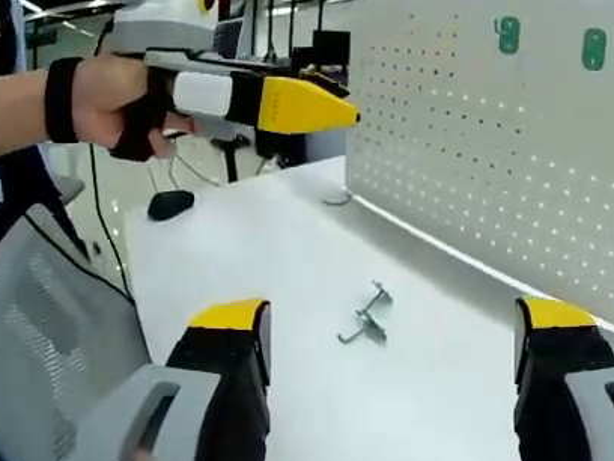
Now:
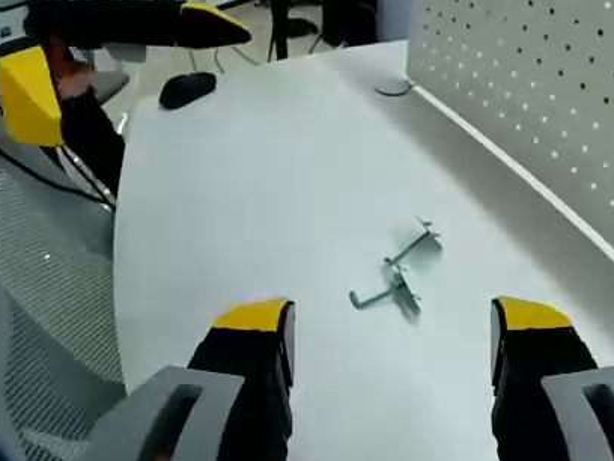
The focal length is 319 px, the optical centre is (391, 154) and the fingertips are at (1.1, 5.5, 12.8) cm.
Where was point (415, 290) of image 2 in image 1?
[380, 327]
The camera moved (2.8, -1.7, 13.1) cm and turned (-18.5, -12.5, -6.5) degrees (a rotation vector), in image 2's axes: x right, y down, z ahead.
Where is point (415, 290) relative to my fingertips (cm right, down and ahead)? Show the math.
Same point in image 1: (380, 327)
Lens distortion: too large to triangulate
Estimated depth ≈ 22.2 cm
Right of the camera ≈ 1.8 cm
Down from the camera ≈ 10.1 cm
From the fingertips = (right, down, depth) - fingertips = (1.8, 10.1, 22.2) - (1.1, 5.5, 12.8) = (0.7, 4.6, 9.4) cm
Between the fingers? no
